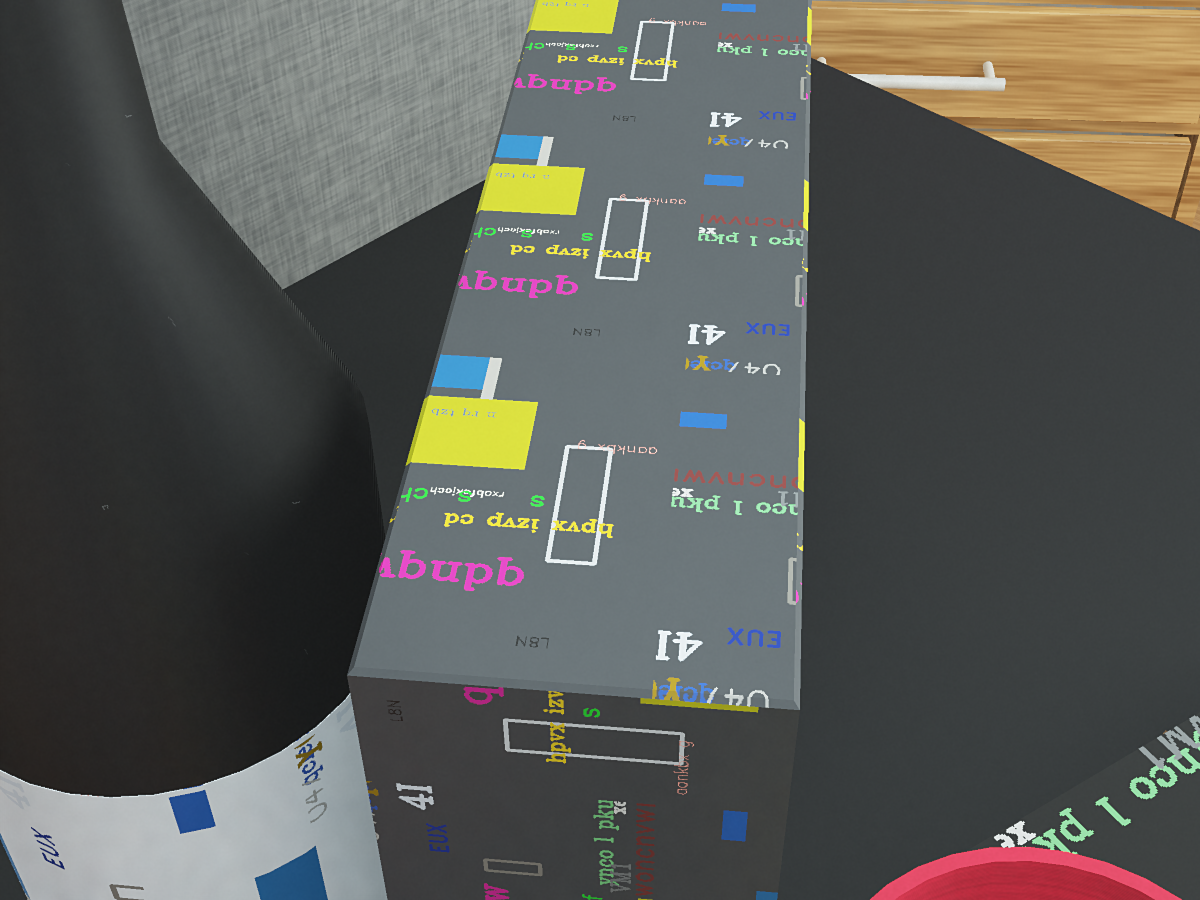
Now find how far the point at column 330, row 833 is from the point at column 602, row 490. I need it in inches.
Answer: 3.5 inches.
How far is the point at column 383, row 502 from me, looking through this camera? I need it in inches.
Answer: 19.8 inches.
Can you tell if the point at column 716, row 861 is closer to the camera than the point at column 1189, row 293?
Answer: Yep.
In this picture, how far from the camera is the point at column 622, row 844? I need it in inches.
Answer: 8.6 inches.
